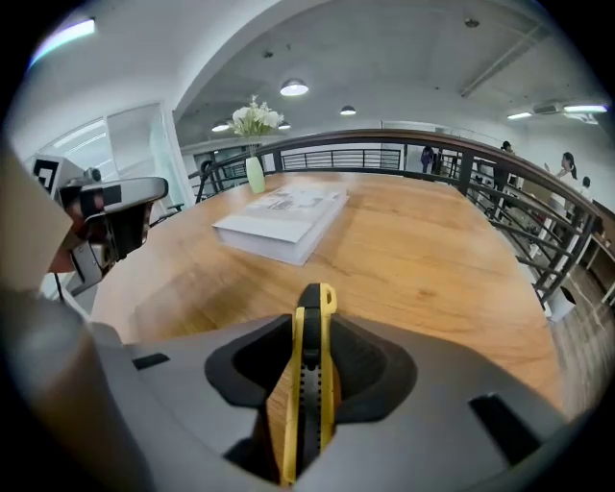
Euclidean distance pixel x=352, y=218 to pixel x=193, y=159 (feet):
20
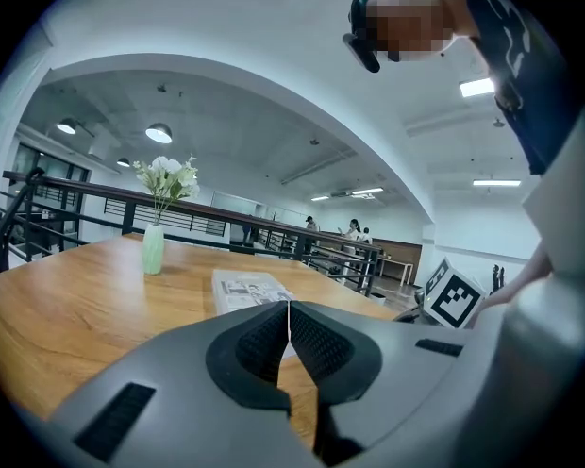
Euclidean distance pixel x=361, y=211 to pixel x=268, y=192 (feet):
14
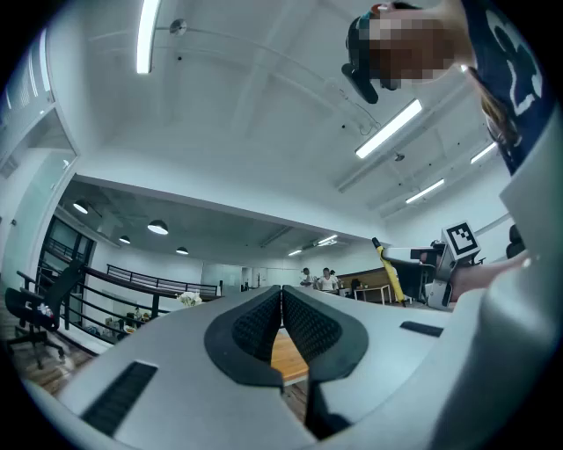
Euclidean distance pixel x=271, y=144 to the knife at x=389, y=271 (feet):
10
